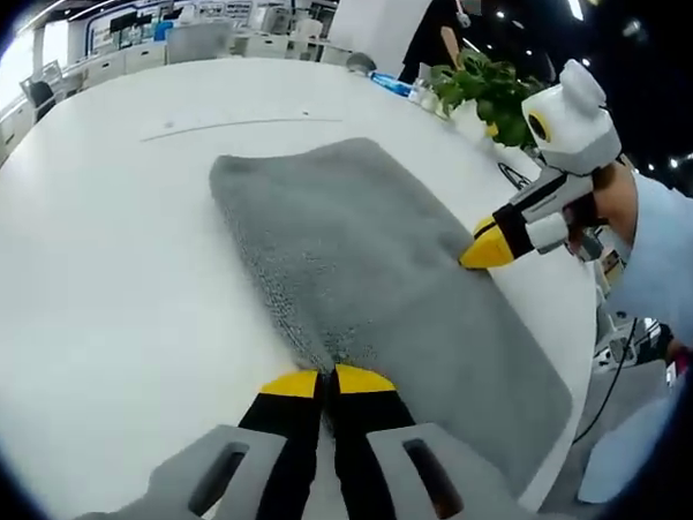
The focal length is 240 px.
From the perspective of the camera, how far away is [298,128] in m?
0.282

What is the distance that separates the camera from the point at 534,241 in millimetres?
135

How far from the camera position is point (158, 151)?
0.184 m

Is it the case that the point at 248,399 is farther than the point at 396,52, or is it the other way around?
the point at 396,52

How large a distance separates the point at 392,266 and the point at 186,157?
21.9 centimetres

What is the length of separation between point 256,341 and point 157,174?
0.182 metres

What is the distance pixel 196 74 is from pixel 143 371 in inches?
24.71

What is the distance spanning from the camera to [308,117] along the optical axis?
0.315 meters

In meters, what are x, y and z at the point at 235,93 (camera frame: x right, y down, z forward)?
(-0.188, -0.287, 0.319)

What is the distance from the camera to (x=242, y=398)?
0.327 ft

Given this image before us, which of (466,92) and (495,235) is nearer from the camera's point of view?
(495,235)

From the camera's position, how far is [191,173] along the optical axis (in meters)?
0.180

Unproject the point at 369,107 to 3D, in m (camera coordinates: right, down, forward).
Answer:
(0.051, -0.317, 0.440)

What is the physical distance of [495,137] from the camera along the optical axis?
516mm

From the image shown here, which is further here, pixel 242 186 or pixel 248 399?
pixel 242 186

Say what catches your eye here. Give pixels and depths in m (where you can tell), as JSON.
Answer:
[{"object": "grey towel", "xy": [368, 265], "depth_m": 0.150}, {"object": "white round table", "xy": [103, 254]}, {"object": "potted green plant", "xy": [483, 87], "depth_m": 0.436}, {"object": "thin cable", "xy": [241, 123]}]

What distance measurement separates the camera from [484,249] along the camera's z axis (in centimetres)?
16.8

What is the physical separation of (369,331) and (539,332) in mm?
218
